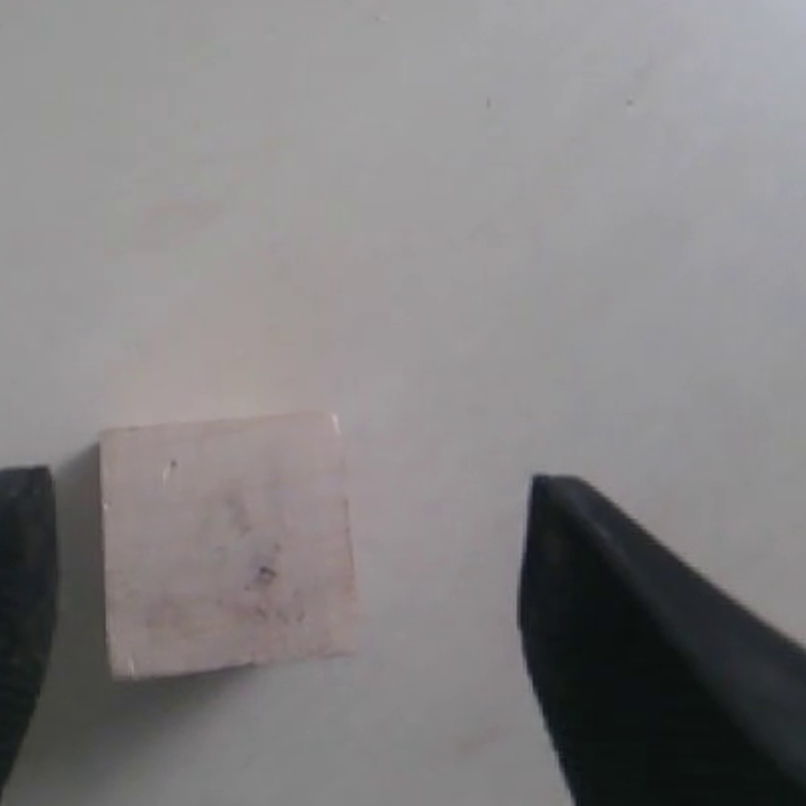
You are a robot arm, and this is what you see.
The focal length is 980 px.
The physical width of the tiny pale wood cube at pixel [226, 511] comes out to 0.04 m.
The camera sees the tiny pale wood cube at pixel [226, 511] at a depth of 0.16 m.
